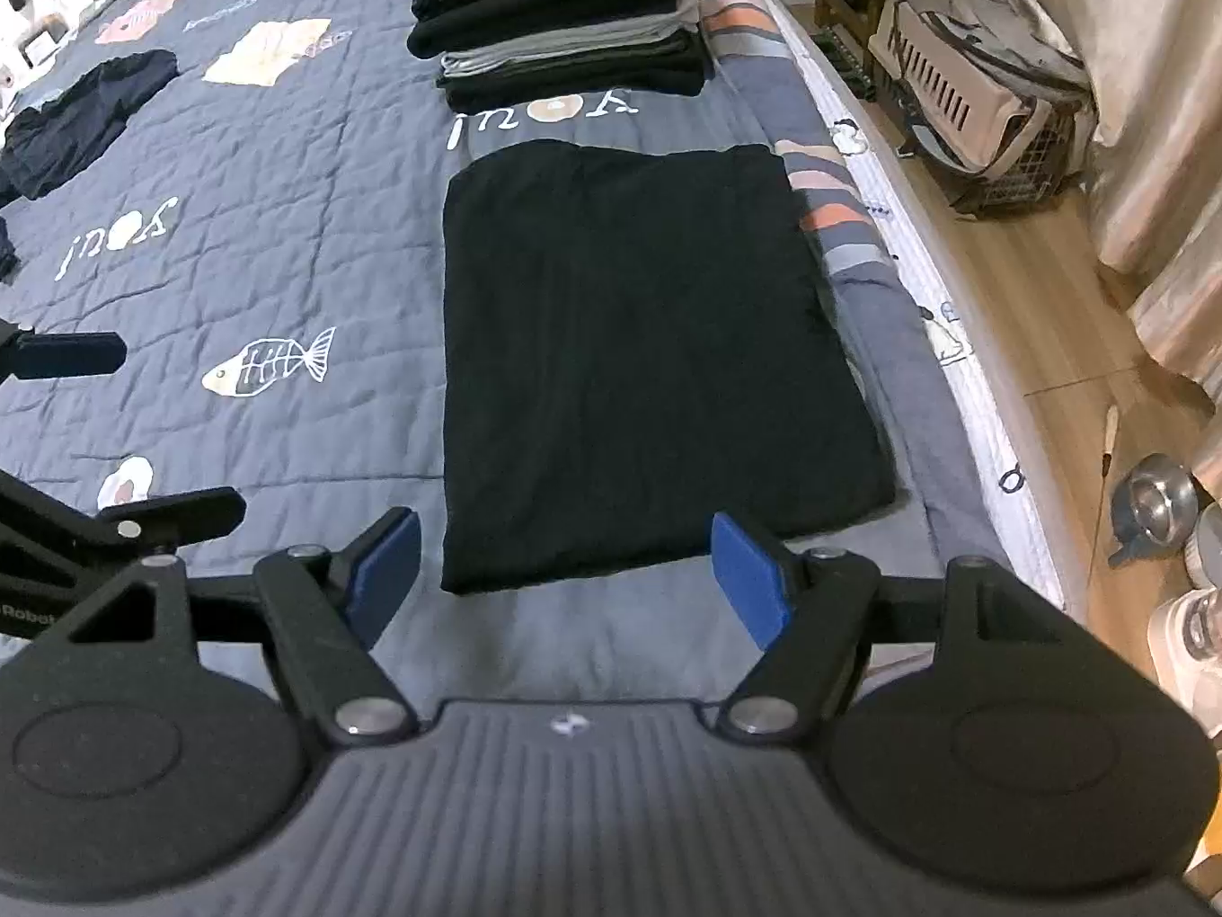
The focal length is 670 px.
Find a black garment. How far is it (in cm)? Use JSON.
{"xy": [647, 371], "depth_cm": 43.6}
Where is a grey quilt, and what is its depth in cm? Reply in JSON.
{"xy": [258, 229], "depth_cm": 63.3}
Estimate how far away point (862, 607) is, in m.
0.078
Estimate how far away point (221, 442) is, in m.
0.490
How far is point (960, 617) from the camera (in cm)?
6.9
